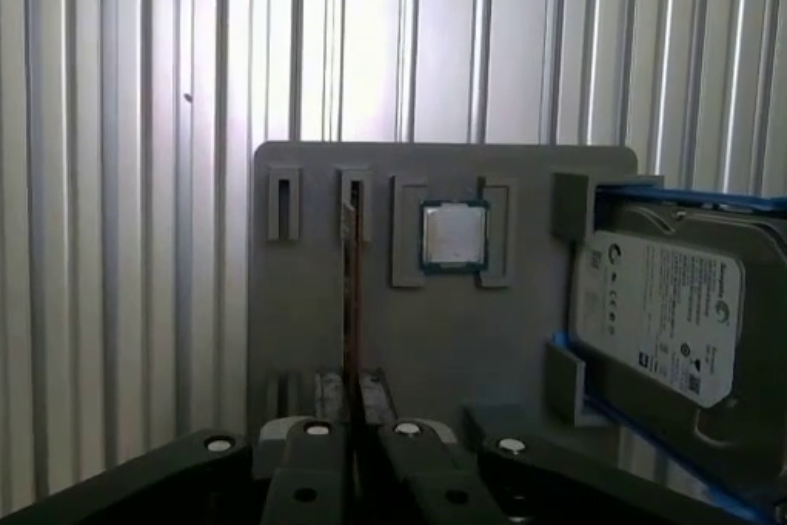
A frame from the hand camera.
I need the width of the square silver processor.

3.3 centimetres

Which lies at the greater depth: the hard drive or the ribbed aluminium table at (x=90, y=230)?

The ribbed aluminium table

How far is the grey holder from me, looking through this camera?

32.8 centimetres

